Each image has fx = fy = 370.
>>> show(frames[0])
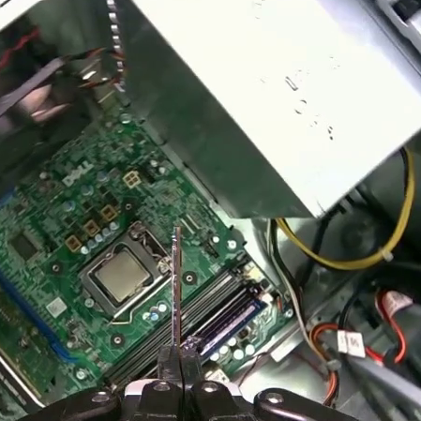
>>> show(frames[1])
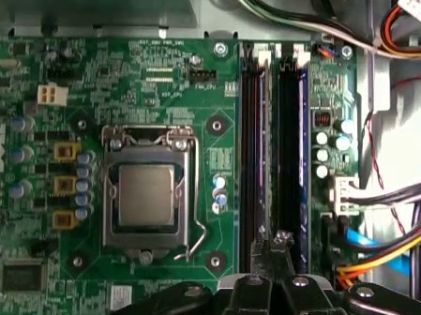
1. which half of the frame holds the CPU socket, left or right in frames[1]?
left
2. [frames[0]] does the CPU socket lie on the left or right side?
left
